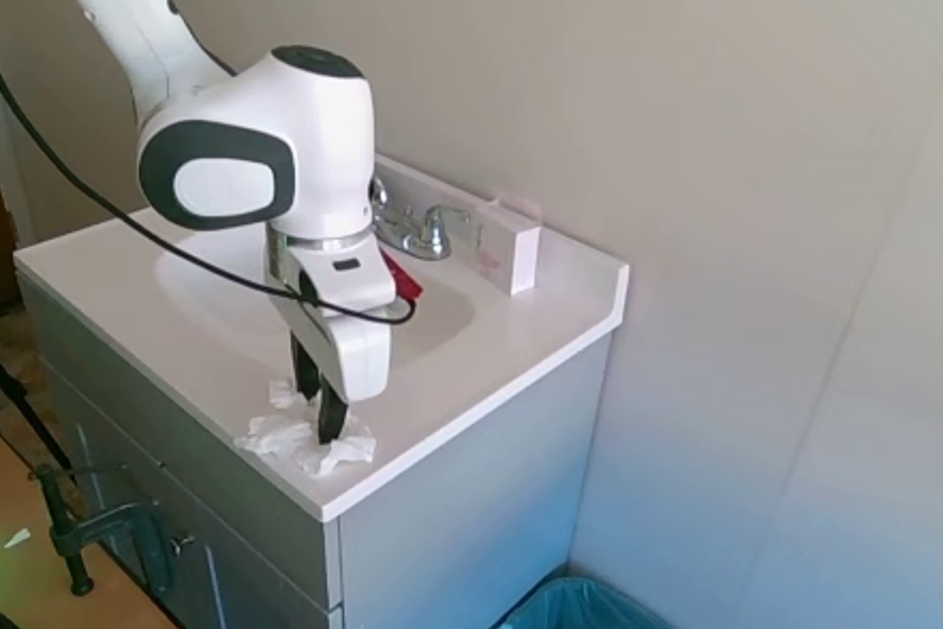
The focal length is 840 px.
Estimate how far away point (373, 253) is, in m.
0.680
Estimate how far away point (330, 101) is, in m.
0.603
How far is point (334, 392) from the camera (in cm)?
74.3
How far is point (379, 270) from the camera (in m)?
0.666
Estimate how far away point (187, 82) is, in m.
0.645
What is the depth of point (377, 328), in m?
0.664
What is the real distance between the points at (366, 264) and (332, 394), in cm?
13.7
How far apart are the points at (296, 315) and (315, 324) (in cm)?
4.9
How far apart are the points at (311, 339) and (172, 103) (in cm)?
22.1
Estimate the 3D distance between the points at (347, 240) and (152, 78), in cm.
20.2
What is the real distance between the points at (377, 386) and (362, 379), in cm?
1.7
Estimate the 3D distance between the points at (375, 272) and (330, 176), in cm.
8.3
